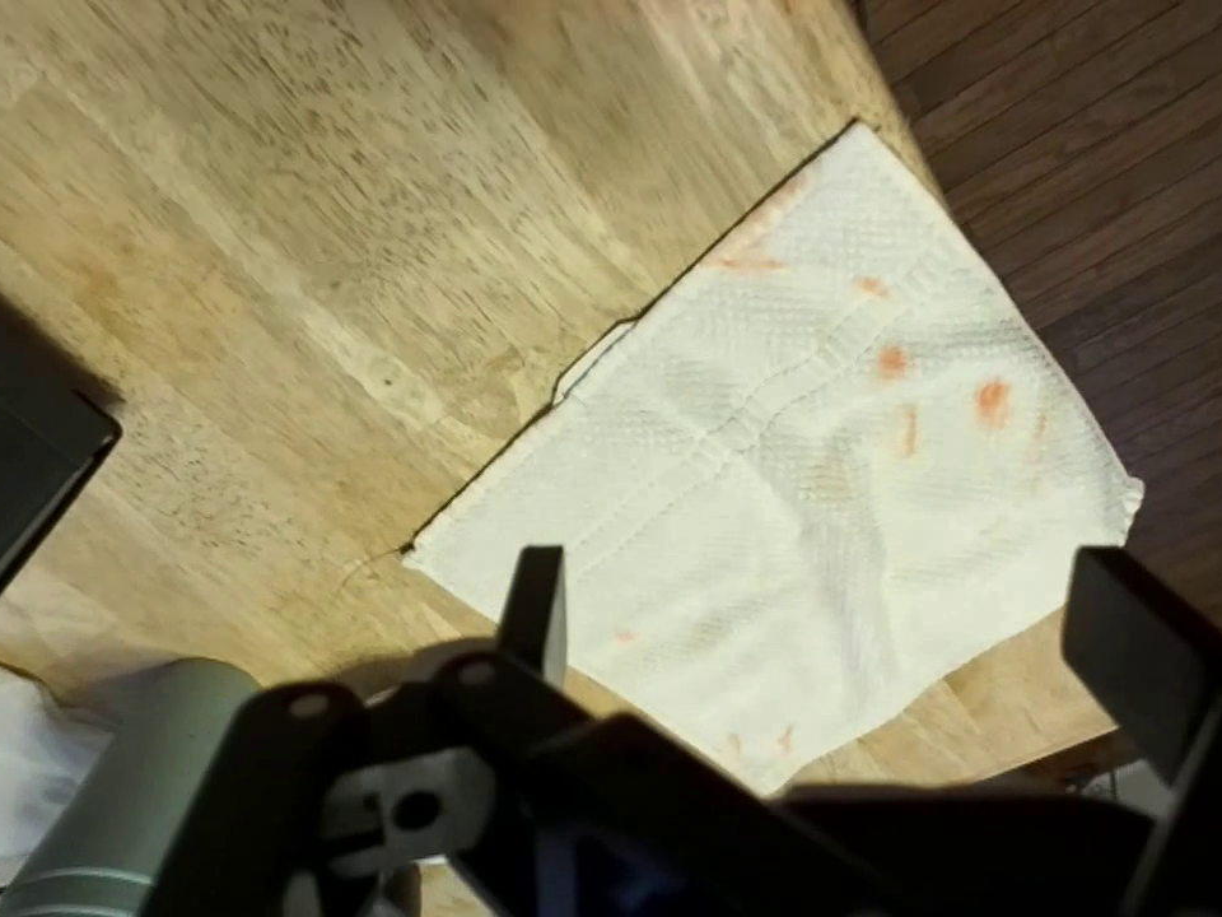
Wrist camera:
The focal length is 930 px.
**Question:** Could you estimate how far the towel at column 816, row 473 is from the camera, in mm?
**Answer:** Around 422 millimetres.

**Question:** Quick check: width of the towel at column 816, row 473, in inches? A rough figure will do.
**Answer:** Around 11 inches.

